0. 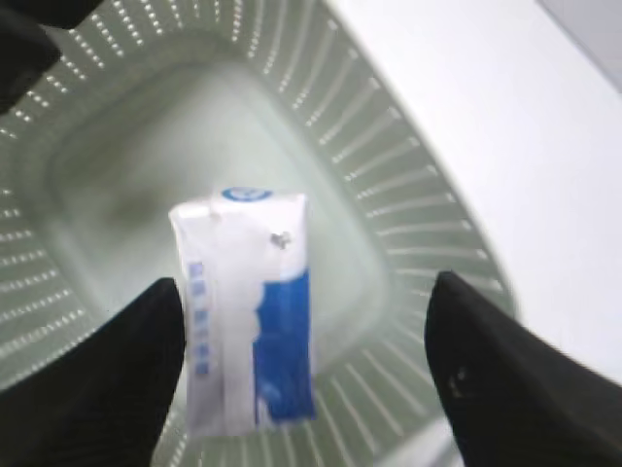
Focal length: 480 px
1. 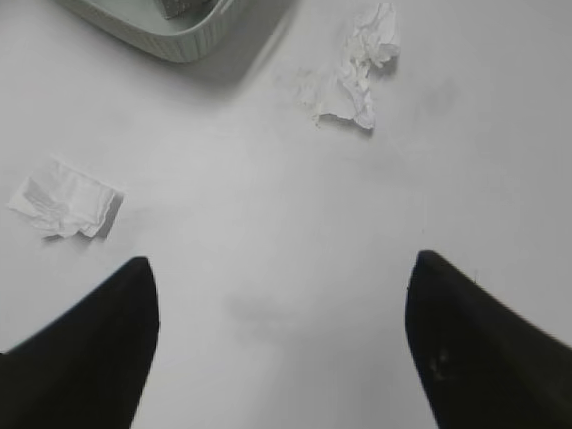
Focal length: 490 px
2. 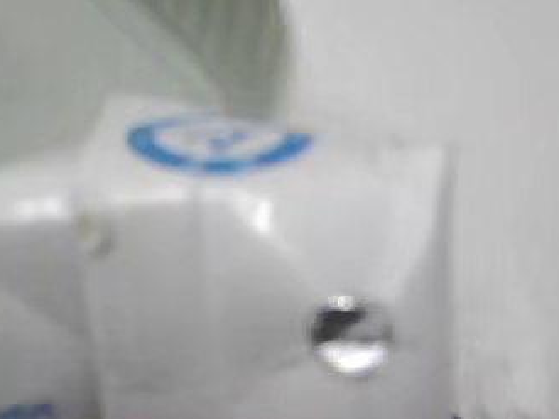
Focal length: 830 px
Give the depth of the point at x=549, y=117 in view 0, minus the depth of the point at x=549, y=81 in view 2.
-5.7 cm.

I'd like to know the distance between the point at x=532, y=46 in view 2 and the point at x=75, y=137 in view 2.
Approximately 19.9 cm.

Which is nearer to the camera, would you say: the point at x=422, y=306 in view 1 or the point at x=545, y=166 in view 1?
The point at x=422, y=306 in view 1.

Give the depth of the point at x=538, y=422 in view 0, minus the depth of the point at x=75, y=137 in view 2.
-28.3 cm.

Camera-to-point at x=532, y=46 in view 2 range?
Approximately 36.2 cm.

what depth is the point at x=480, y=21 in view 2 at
Approximately 36.3 cm.

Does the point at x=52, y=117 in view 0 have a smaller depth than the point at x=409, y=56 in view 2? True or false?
True.

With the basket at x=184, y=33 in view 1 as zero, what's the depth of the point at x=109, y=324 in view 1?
Approximately -20.5 cm.

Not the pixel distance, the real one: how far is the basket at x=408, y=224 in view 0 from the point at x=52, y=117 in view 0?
Approximately 20.8 cm.

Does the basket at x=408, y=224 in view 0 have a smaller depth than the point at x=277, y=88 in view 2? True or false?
True.

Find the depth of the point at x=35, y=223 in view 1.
Approximately 36.2 cm.

